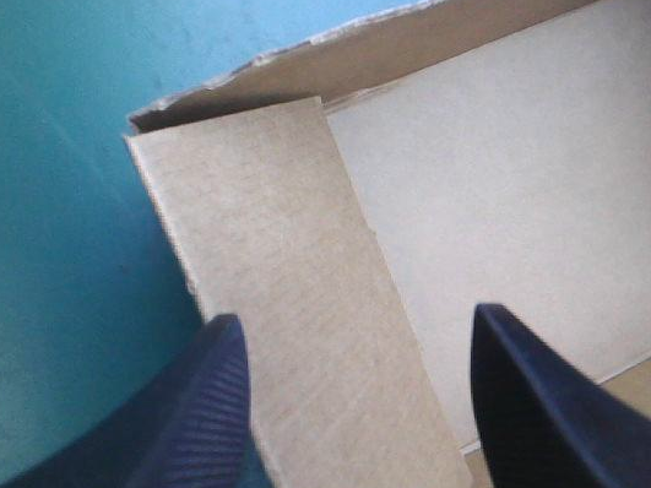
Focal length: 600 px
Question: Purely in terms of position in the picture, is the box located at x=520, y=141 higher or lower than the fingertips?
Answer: In the picture, the box located at x=520, y=141 appears higher than the fingertips.

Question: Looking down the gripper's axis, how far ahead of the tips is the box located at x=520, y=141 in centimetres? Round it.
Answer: Estimated 18 cm.

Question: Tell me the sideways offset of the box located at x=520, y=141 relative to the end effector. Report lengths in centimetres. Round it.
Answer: Approximately 8 cm right.

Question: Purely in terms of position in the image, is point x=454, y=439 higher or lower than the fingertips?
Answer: In the image, point x=454, y=439 appears lower than the fingertips.

